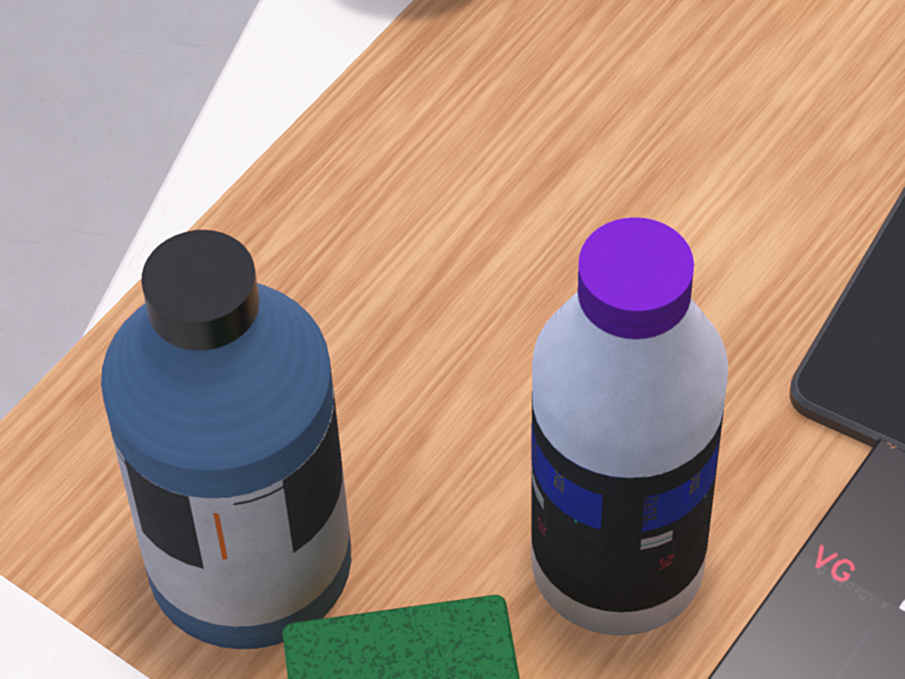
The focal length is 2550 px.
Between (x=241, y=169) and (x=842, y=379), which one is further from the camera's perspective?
(x=241, y=169)

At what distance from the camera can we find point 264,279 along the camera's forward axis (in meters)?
0.852

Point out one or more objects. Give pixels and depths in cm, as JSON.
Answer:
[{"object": "bottle", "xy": [625, 434], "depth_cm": 68.2}]

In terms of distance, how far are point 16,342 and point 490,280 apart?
118.0cm

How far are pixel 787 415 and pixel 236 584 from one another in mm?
193

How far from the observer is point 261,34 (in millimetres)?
913

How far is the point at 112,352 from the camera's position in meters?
0.704

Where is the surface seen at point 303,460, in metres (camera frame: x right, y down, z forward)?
(-0.041, 0.034, 0.704)

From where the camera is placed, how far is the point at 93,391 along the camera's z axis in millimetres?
828

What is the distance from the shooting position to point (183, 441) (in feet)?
2.247

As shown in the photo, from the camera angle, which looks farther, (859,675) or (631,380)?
(631,380)

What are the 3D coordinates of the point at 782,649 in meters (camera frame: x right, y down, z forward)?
(0.074, 0.069, 0.570)

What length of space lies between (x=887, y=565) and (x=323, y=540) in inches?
8.48

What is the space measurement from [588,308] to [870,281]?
201mm

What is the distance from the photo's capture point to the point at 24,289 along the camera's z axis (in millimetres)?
2004

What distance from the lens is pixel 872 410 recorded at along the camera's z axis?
80.7 centimetres

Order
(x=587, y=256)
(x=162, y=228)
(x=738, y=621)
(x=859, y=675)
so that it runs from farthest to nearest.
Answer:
(x=162, y=228) → (x=738, y=621) → (x=587, y=256) → (x=859, y=675)

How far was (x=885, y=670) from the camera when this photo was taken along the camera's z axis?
566 millimetres
